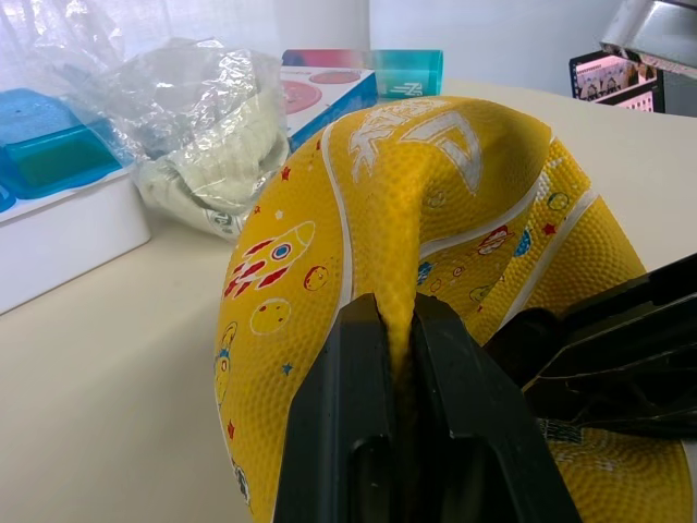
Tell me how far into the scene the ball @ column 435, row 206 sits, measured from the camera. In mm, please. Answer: Looking through the camera, the ball @ column 435, row 206 is about 113 millimetres away.
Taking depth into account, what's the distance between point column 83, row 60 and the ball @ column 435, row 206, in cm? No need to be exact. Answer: The distance from point column 83, row 60 to the ball @ column 435, row 206 is 41 centimetres.
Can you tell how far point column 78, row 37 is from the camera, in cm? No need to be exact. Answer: The estimated depth of point column 78, row 37 from the camera is 38 centimetres.
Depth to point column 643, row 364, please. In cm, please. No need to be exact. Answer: Relative to the camera, point column 643, row 364 sits at a depth of 11 centimetres.
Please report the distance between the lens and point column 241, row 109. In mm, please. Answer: In this image, the depth of point column 241, row 109 is roughly 320 millimetres.
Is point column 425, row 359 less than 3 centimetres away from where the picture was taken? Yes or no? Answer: no
